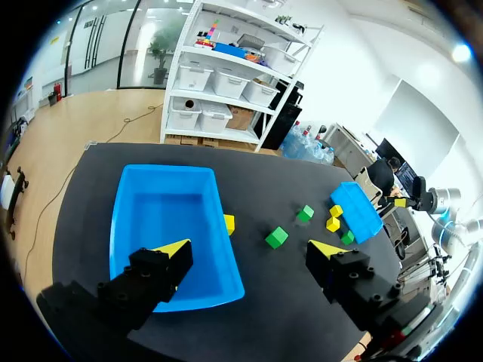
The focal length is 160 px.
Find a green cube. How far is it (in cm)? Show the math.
Position in the image: (277, 237)
Edge pixels: (269, 244), (284, 230)
Apparent span = √((284 - 269)² + (244 - 230)²) = 21 px
Physical span ≈ 4.2 cm
Distance = focal length · physical span / apparent span = 160 · 4.2 / 21 = 32.0 cm
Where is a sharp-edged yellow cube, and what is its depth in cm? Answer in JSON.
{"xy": [230, 219], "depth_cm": 29.4}
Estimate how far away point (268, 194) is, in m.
0.42
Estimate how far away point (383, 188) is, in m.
1.20
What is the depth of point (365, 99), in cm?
213.4
